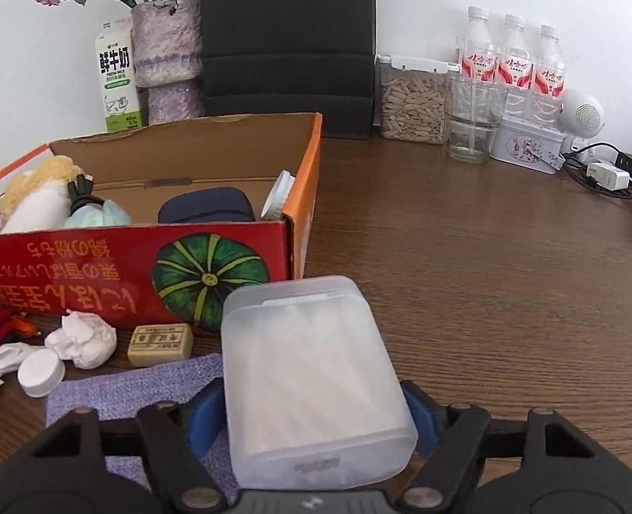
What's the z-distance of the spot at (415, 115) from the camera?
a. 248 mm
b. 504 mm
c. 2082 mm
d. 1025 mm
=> b. 504 mm
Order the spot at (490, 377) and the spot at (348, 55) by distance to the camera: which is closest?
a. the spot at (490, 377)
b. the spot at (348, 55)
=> a. the spot at (490, 377)
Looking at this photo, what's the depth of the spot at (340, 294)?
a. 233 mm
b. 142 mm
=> b. 142 mm
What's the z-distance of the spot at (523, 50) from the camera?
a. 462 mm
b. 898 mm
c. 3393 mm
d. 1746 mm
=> a. 462 mm
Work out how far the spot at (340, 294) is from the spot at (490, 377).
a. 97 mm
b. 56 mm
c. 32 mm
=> a. 97 mm
